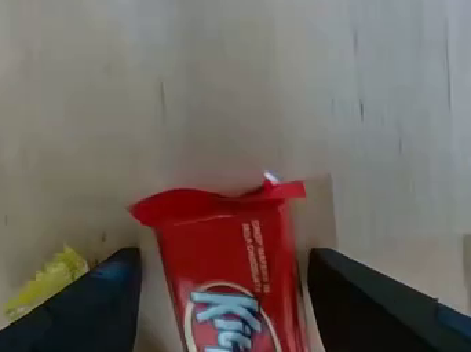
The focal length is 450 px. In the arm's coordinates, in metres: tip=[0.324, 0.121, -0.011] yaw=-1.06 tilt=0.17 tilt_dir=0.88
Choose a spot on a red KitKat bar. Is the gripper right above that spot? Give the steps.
Red KitKat bar: pixel (229, 311)
Where the gripper would land: (237, 275)
Error right in the image ~ -0.003 m
Error up in the image ~ -0.002 m
Image right, in the arm's axes = (cos(yaw), sin(yaw)) = (cos(-1.06), sin(-1.06)) = (0.489, -0.872)
Image up, in the arm's axes = (-sin(yaw), cos(yaw)) = (0.872, 0.489)
Move = error right * image right + error up * image up = -0.003 * (0.489, -0.872) + (-0.002) * (0.872, 0.489) = (-0.003, 0.002) m
Goal = tip + move = (0.324, 0.121) + (-0.003, 0.002) = (0.321, 0.123) m
Length of the move = sqrt((-0.003)**2 + 0.002**2) = 0.004 m
Lined up (within 0.02 m)? 0.004 < 0.02, so yes
